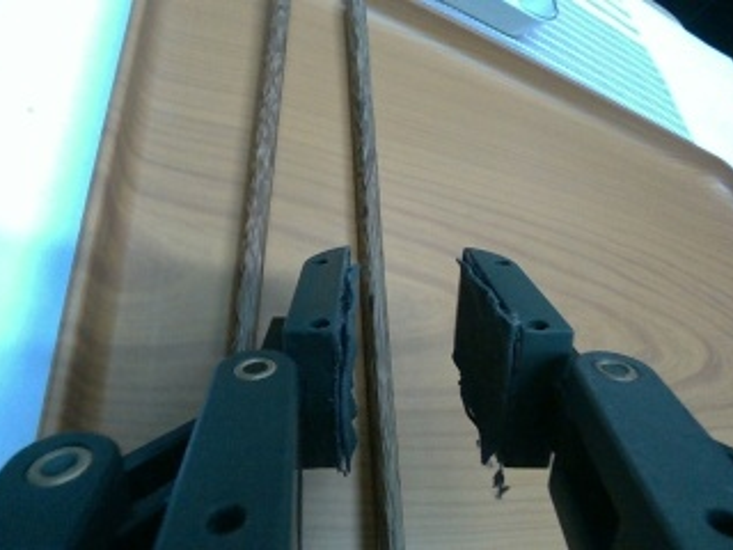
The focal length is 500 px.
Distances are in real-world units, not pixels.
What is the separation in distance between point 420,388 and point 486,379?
0.05 meters

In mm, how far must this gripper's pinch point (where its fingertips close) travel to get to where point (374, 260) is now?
36

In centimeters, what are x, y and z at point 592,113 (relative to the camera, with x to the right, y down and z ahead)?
(12.5, -8.9, 27.5)

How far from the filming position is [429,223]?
6.59 inches

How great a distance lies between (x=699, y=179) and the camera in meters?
0.33

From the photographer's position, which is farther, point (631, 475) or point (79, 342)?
point (79, 342)

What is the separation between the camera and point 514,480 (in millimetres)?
139

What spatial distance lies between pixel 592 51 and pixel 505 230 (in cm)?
22.9

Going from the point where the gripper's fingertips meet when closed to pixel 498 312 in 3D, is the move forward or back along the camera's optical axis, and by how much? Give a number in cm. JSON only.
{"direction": "back", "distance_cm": 3.2}

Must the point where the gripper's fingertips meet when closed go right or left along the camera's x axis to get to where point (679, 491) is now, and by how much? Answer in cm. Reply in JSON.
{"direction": "right", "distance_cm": 2.4}

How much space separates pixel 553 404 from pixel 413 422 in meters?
0.06

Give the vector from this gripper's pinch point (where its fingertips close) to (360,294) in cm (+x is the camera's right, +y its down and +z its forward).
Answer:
(-1.0, -0.2, 2.9)

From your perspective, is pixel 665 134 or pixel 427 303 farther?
pixel 665 134

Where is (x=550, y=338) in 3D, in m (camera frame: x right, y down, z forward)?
(0.028, 0.009, 0.075)

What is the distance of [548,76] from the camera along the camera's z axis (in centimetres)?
25.5

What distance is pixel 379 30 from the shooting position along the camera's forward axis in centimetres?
20.7

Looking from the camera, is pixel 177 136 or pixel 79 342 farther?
pixel 177 136

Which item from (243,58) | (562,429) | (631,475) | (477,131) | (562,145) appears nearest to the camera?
(631,475)

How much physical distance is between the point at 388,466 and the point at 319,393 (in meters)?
0.05

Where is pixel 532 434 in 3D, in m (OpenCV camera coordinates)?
(0.026, 0.025, 0.079)

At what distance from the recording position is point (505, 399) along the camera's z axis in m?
0.08

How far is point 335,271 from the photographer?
0.297 ft

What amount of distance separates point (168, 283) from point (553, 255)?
145 millimetres

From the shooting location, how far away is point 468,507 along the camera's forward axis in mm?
127

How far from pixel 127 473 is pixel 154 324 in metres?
0.05

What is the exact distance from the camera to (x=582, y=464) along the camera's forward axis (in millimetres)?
69

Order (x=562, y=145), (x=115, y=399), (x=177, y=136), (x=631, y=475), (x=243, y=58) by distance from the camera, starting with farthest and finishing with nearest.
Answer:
(x=562, y=145) > (x=243, y=58) > (x=177, y=136) > (x=115, y=399) > (x=631, y=475)
